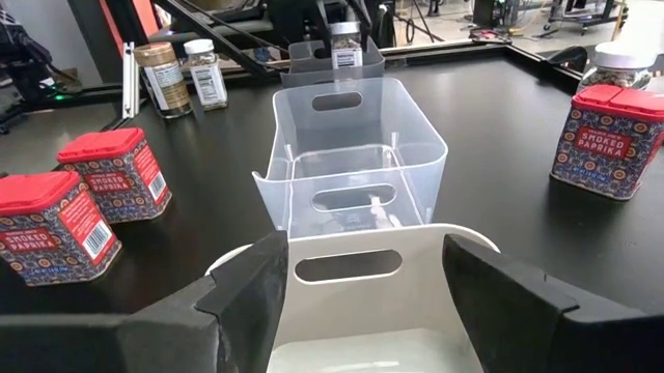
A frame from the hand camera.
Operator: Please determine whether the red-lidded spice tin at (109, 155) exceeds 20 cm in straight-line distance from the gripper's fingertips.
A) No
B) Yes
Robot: B
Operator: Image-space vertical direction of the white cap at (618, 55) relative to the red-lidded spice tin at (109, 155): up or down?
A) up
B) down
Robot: A
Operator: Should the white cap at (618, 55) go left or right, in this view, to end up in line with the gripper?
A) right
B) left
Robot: B
